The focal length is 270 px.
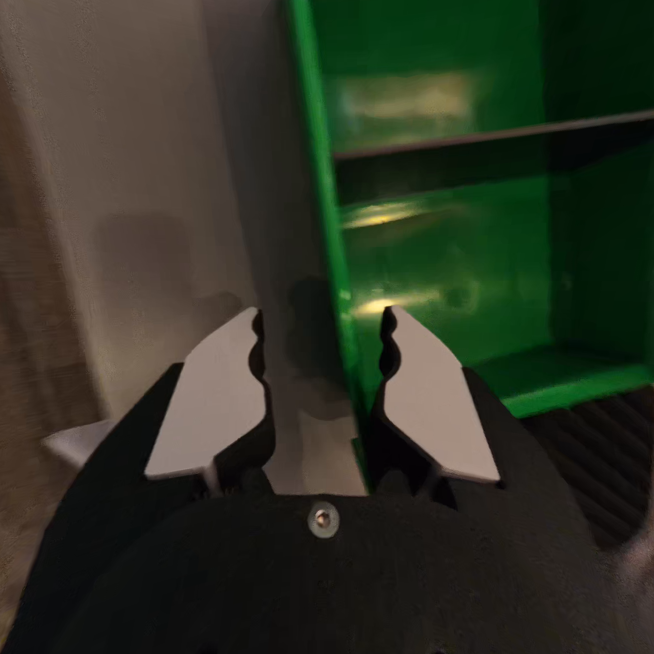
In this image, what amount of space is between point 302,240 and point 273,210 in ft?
0.086

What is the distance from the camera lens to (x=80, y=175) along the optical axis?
0.161 metres

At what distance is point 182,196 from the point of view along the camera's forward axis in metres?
0.171

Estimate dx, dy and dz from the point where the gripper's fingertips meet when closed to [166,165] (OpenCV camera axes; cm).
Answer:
(-9.7, -9.0, 2.3)

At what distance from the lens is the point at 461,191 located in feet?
0.630

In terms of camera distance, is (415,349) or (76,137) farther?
(76,137)

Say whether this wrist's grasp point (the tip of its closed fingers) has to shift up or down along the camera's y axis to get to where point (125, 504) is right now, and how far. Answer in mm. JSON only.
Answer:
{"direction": "down", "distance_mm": 44}

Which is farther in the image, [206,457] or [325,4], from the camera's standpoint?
[325,4]

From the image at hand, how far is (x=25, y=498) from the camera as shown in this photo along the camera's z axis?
2.902 ft

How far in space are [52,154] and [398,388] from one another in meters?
0.227

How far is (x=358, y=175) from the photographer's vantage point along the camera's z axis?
5.82 inches

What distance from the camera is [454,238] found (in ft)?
0.644

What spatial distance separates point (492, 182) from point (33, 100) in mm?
285

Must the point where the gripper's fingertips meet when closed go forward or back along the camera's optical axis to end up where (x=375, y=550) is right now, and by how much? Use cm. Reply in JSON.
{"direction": "back", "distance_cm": 9.8}

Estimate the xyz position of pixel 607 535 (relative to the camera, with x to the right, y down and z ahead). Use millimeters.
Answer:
(245, 183, 240)

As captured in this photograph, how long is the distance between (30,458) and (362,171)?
1.303 meters

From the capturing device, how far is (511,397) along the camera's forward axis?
0.537 feet

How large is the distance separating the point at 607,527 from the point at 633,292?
8.38 inches

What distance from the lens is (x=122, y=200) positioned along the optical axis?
166 millimetres

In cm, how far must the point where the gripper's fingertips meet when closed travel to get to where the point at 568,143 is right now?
16.2

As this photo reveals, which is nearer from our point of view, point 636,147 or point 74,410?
point 636,147

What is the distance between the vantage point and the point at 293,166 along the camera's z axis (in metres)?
0.177

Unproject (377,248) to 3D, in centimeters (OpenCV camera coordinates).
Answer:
(3.5, -5.4, 19.1)

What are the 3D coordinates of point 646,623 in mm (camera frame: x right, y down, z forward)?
(336, 312, 289)

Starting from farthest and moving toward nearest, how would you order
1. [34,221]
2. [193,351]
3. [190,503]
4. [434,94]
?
[34,221] > [434,94] > [193,351] > [190,503]

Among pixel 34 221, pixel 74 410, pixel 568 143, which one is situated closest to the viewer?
pixel 568 143

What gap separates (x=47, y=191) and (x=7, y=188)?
988 mm
